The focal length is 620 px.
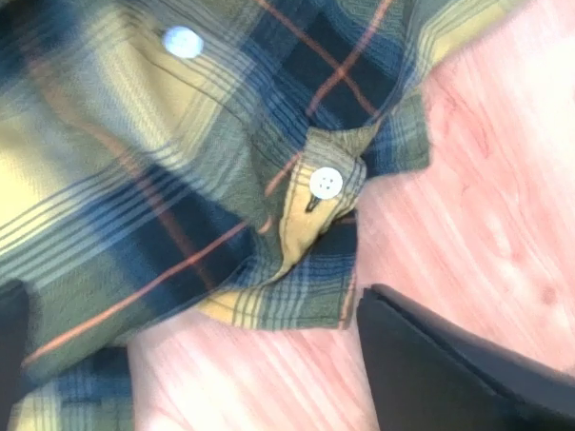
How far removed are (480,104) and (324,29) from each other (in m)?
0.09

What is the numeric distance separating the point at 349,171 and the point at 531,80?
109 millimetres

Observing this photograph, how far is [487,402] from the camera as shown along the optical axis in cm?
8.6

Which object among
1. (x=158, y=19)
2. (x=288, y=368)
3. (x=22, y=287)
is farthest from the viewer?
(x=288, y=368)

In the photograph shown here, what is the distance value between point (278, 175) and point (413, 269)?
9.2 centimetres

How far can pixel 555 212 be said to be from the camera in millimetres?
332

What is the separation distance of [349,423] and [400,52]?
18.1 centimetres

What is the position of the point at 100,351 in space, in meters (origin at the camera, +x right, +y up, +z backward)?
(-0.083, -0.060, -0.262)

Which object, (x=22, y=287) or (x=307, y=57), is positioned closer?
(x=22, y=287)

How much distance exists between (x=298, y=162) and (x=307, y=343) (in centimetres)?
9.2

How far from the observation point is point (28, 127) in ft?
0.76

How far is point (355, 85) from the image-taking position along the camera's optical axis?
27.1 centimetres

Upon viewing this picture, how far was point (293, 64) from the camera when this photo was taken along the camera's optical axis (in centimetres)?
26.8

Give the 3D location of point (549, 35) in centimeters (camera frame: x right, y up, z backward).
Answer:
(12.5, 8.7, -31.8)

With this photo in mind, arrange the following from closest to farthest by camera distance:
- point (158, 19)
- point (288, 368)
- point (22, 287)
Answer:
point (22, 287), point (158, 19), point (288, 368)

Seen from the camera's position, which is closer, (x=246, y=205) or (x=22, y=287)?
(x=22, y=287)

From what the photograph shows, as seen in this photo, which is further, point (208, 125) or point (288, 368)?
point (288, 368)

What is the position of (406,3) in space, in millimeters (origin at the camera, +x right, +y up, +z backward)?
(51, 94, -284)

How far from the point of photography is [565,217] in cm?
33.4

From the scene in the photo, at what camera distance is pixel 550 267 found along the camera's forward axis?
33.6cm

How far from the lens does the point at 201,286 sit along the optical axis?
252 mm

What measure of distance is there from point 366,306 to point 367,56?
15.4 centimetres

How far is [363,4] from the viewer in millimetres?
273
